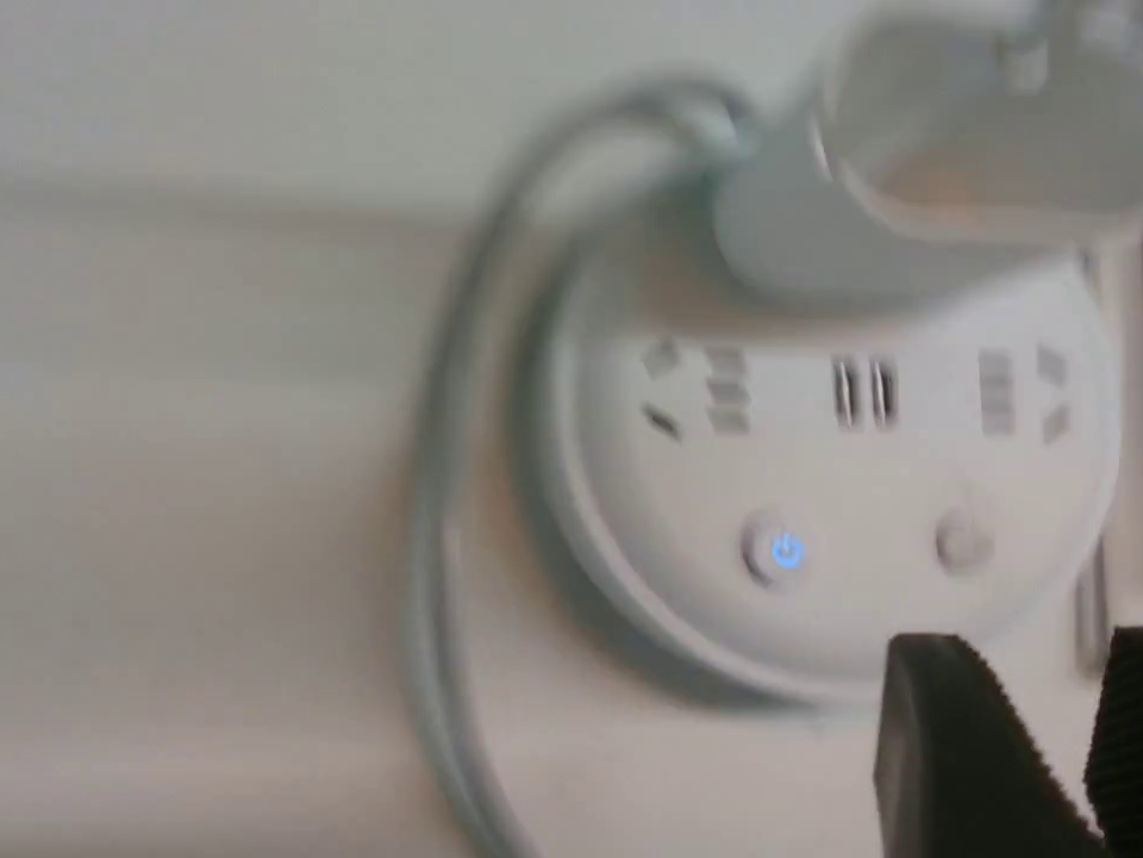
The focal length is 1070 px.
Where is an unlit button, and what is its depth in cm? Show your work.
Location: (959, 543)
Edge pixels: (939, 522), (981, 564)
Size in the image = sqrt((981 - 939)^2 + (564 - 522)^2) = 59 px
True size: about 1.4 cm
Distance from the camera = focal length * true size / size in the image = 1070 * 1.4 / 59 = 25.4 cm
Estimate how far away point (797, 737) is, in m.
0.266
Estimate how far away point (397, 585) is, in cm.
24.5
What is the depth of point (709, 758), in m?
0.261
